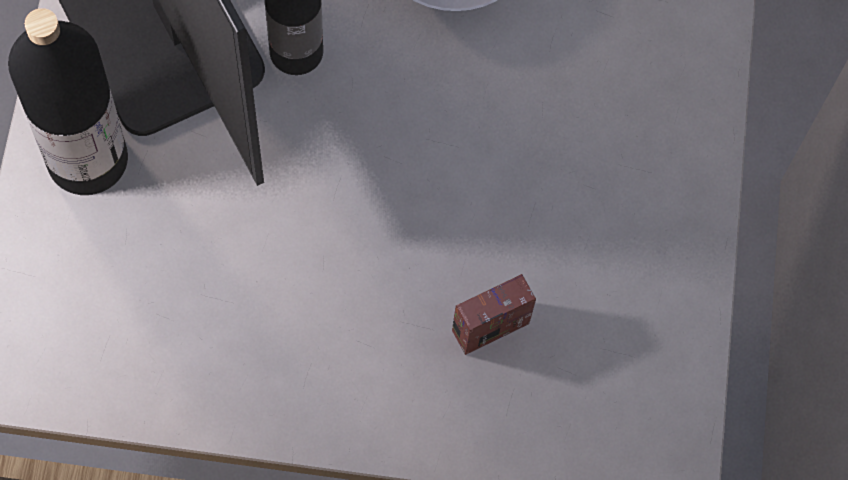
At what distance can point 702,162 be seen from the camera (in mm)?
2011

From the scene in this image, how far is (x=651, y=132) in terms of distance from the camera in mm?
2022

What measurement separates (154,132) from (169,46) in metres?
0.102

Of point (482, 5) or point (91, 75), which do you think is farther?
point (482, 5)

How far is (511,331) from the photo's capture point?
1927 millimetres

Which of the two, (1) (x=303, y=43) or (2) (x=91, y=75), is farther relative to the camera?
(1) (x=303, y=43)

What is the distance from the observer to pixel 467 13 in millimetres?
2067

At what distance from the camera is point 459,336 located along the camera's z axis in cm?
190.6

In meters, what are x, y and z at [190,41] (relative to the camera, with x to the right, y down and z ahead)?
(-0.231, -0.196, 1.818)

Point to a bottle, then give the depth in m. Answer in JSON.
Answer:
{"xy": [68, 104], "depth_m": 1.766}

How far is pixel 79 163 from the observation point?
1.893 meters

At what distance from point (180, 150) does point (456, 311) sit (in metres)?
0.366

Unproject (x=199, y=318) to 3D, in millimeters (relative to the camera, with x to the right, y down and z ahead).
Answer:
(-235, 82, 1927)

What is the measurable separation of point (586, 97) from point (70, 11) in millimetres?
580

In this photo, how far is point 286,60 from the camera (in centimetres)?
200.1

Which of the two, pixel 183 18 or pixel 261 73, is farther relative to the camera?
pixel 261 73

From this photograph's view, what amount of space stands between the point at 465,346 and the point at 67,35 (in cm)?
51.3

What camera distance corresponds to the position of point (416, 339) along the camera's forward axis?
1.926 m
